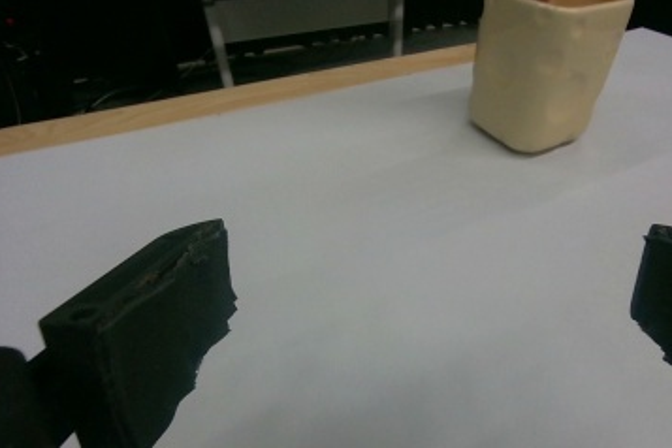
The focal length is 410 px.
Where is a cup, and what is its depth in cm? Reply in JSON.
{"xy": [550, 40], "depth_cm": 26.4}
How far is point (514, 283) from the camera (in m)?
0.23
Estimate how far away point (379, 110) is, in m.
0.38
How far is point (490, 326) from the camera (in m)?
0.21
